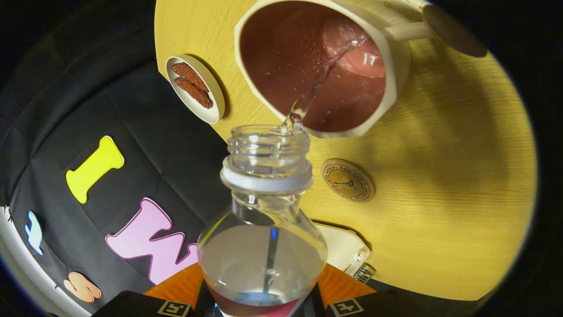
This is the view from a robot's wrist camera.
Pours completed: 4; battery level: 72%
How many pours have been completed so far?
4 pours have been completed.
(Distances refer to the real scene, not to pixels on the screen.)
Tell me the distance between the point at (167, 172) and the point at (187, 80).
~15.3 in
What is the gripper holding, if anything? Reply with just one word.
Bottle
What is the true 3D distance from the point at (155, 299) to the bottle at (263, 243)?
~2.7 in
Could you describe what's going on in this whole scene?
A clear plastic bottle is held close to the camera while liquid streams between it and a reddish-brown-lined mug with a pale rim. Around them is a yellow wood-grain surface with a small dish and a round wooden disc on it. To the left, colourful letter shapes lie against a black surface.
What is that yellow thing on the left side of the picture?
It is a yellow cut-out of the letter I.
